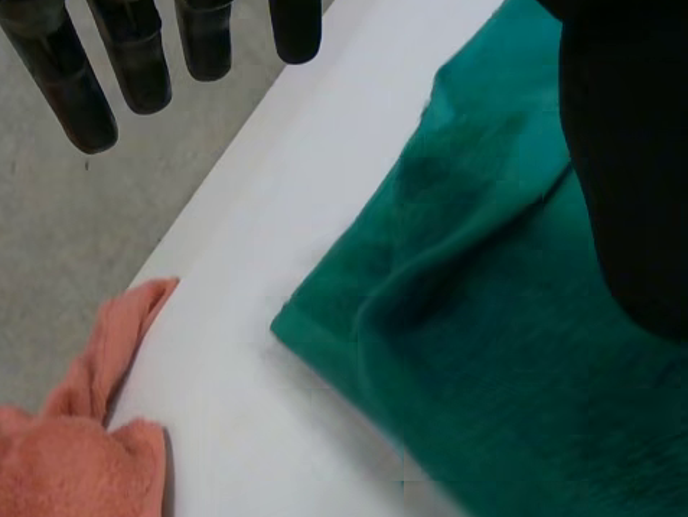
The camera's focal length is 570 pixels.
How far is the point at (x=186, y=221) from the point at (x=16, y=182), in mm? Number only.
162
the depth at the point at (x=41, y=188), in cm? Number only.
52.7
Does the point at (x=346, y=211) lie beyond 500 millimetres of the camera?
Nope
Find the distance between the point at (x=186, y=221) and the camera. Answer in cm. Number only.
54.0
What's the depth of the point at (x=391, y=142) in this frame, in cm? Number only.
28.9
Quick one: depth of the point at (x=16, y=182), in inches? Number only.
20.3
